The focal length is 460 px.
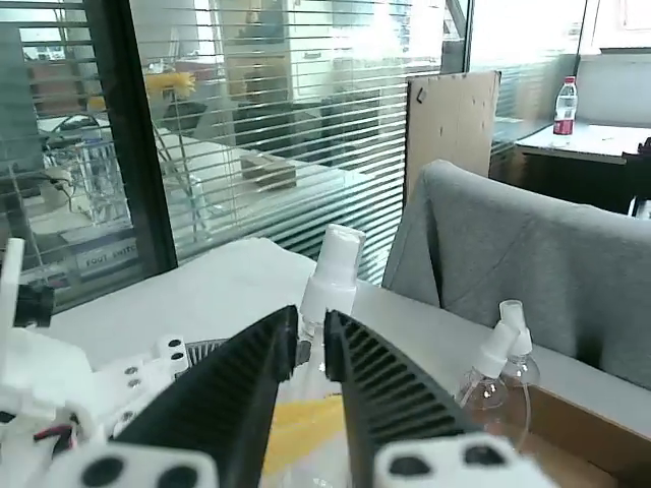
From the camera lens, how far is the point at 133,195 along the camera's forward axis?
2.398 feet

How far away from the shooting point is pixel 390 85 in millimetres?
1119

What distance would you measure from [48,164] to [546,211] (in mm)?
657

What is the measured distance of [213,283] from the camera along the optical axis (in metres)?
0.735

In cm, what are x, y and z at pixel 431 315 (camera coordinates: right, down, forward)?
(13.2, 9.8, 63.1)

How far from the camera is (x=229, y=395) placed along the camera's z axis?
0.308 ft

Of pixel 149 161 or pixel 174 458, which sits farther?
pixel 149 161

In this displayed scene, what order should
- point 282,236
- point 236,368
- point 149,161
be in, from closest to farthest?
point 236,368, point 149,161, point 282,236

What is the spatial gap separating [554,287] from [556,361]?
91mm

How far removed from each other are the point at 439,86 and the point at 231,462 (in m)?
1.165

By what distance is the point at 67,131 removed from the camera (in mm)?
650

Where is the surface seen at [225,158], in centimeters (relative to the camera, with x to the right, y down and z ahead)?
(-20.6, -16.1, 85.7)

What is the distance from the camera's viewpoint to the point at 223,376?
100mm

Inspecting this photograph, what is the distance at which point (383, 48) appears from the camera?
106.2 centimetres

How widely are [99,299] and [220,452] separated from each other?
70.2 centimetres

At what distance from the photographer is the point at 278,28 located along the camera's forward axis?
0.845 m

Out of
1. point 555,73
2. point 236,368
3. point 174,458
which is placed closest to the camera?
point 174,458

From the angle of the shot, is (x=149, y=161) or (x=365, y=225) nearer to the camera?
(x=149, y=161)

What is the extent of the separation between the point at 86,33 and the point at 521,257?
643 millimetres

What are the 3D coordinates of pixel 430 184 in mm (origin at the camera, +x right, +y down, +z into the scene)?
(124, -78, 600)

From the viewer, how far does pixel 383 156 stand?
1177mm

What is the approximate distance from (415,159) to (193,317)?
70.5 centimetres

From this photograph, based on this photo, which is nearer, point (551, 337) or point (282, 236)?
point (551, 337)
